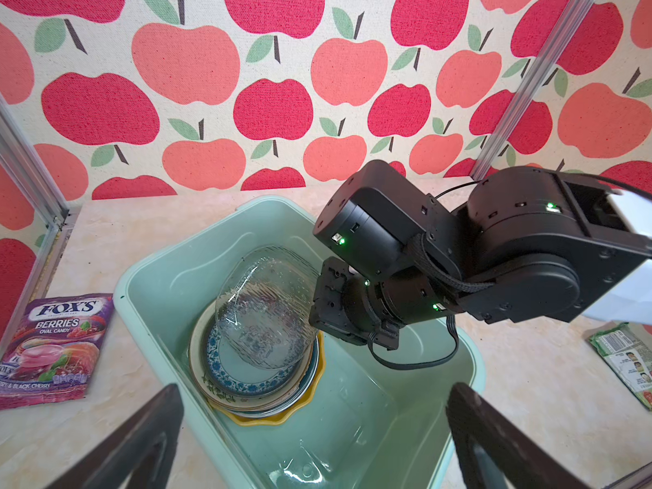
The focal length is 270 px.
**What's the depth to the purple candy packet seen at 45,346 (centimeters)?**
around 38.2 centimeters

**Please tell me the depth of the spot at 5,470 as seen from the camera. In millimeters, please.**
around 318 millimeters

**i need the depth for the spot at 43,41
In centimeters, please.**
around 42.5 centimeters

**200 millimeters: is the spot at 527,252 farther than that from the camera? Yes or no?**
no

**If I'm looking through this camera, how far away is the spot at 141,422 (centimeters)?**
around 7.3 centimeters

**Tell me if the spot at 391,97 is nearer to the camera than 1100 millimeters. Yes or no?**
yes

